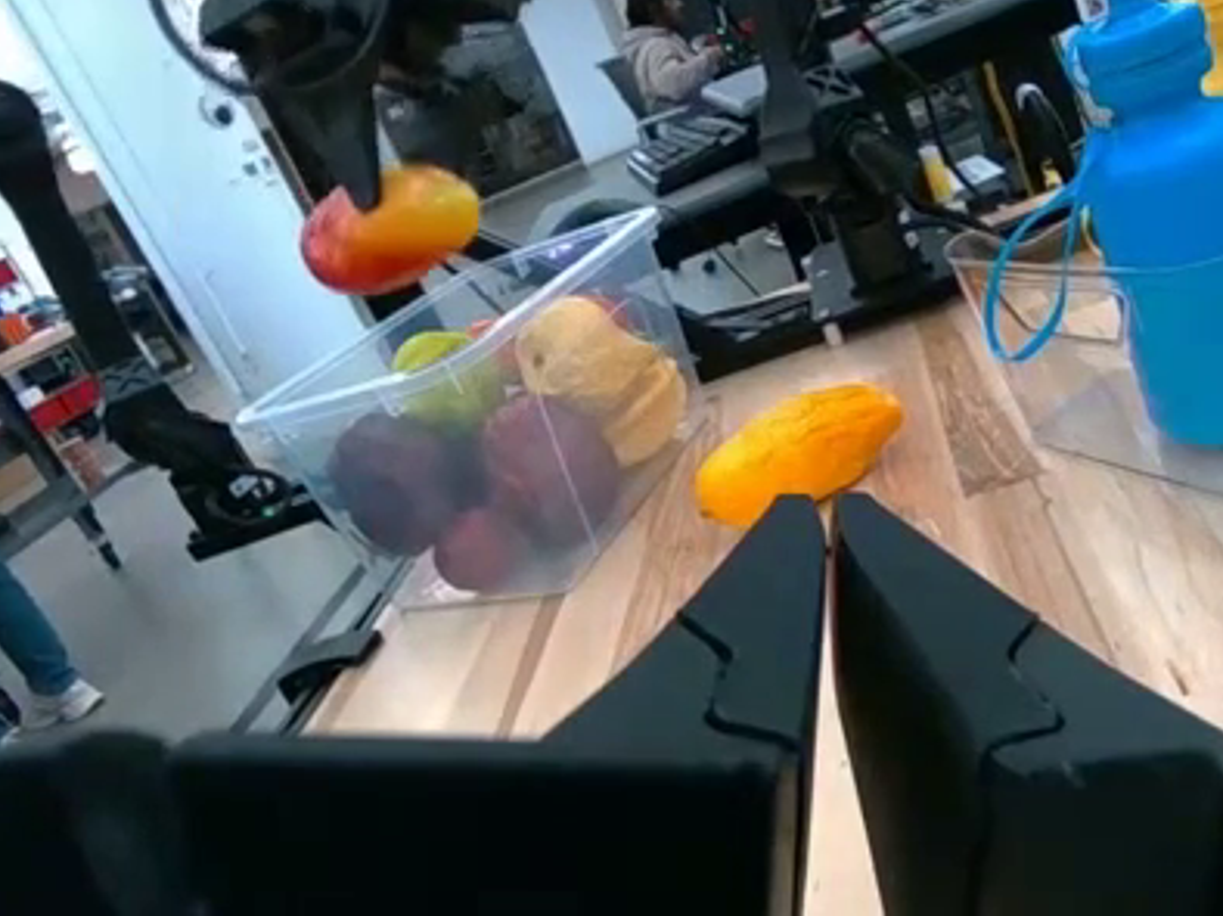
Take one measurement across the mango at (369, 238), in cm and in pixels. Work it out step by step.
Actual span ≈ 9.3 cm
Edge pixels: (305, 263), (477, 197)
Span in the image = √((477 - 305)² + (263 - 197)²) = 184 px
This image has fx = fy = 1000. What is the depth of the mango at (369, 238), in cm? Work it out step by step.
Depth = focal length × actual span / span in the image = 1000 × 9.3 / 184 = 50.5 cm
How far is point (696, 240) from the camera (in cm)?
119.5
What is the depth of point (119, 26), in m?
3.83
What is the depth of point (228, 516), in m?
0.87
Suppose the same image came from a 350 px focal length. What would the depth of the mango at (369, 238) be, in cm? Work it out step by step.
Depth = focal length × actual span / span in the image = 350 × 9.3 / 184 = 17.7 cm
